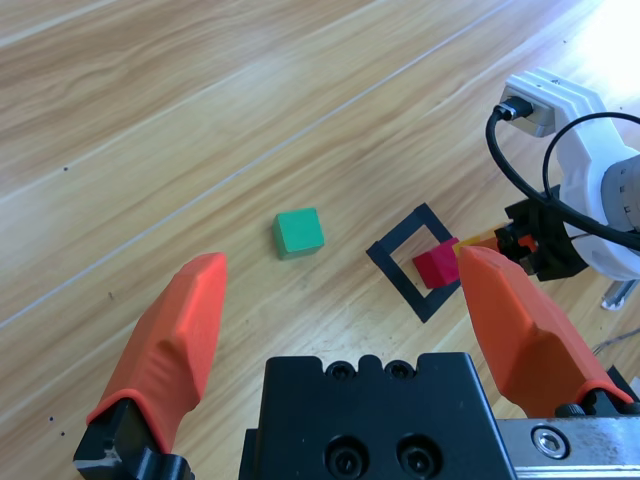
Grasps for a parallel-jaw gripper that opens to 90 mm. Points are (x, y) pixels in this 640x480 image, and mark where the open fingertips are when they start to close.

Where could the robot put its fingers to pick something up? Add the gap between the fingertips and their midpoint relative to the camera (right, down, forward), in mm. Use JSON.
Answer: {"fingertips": [[289, 277], [300, 201]], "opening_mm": 84, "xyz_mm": [-25, -5, 413]}

